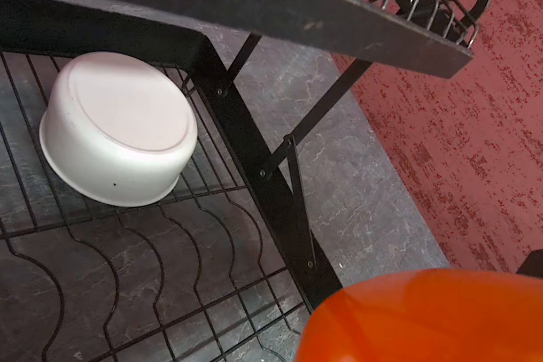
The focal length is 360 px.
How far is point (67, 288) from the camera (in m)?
0.233
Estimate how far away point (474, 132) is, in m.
0.633
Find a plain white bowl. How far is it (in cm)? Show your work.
Location: (119, 121)
Endpoints: (93, 199), (144, 63)
Apparent size = √((144 − 93)² + (199 − 63)²) = 145 px
Actual size ≈ 10.8 cm
Distance = focal length × actual size ÷ apparent size = 360 × 10.8 ÷ 145 = 26.8 cm
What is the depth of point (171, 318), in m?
0.267
